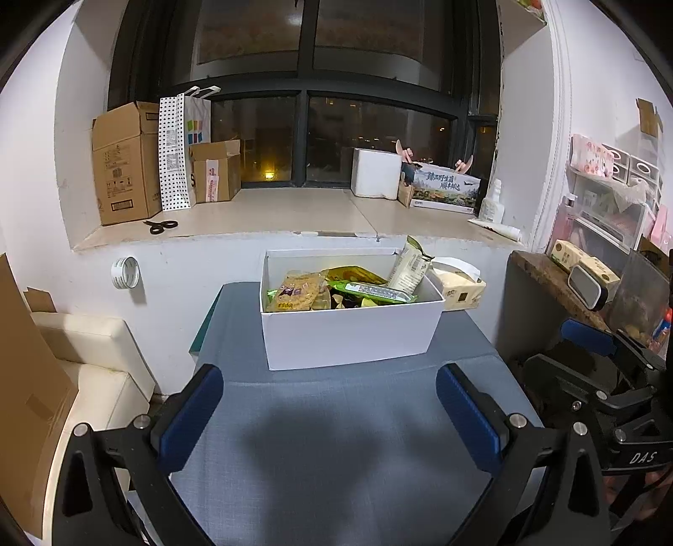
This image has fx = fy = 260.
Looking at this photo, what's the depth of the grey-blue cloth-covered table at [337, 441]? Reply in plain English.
It's roughly 11.8 inches from the lens.
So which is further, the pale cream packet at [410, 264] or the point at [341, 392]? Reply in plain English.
The pale cream packet at [410, 264] is further away.
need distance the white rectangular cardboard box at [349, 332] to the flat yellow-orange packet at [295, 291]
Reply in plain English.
My estimate is 4.3 inches.
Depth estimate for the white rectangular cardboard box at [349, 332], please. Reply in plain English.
14.8 inches from the camera.
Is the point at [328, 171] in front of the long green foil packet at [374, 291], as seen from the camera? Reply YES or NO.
NO
